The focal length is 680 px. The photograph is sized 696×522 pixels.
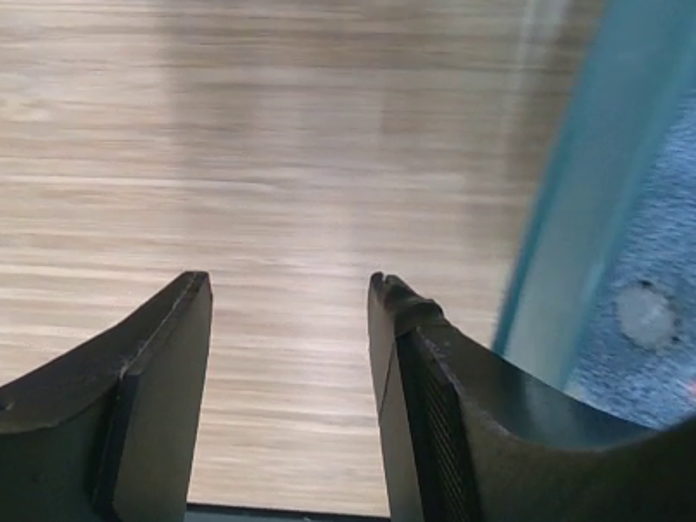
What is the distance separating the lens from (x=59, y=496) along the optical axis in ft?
0.198

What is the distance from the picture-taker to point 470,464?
0.072 metres

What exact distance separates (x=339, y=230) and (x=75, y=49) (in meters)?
0.085

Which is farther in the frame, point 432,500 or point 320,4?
point 320,4

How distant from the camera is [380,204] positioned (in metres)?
0.188

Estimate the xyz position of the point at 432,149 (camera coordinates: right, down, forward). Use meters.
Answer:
(0.022, -0.029, 0.176)

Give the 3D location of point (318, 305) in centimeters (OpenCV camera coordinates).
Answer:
(-0.9, 1.4, 21.4)

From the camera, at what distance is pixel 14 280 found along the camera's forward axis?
211 millimetres

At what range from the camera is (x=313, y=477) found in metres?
0.277

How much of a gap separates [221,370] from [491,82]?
0.135 meters

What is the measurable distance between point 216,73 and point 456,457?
0.117 m

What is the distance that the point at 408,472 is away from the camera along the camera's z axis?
10.9 centimetres

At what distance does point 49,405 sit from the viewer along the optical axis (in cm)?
7.5

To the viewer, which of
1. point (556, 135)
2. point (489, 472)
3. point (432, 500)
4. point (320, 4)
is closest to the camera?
point (489, 472)

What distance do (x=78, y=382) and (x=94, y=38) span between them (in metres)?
0.105

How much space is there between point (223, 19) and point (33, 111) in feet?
0.194

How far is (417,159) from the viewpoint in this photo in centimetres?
17.8

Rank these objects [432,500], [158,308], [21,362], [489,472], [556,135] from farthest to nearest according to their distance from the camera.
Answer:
1. [21,362]
2. [556,135]
3. [158,308]
4. [432,500]
5. [489,472]

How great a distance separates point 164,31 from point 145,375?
0.098 m

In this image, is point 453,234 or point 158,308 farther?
point 453,234

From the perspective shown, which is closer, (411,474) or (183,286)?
(411,474)

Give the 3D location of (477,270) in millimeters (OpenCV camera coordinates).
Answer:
(38, 2, 203)

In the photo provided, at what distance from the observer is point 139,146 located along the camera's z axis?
0.177 metres
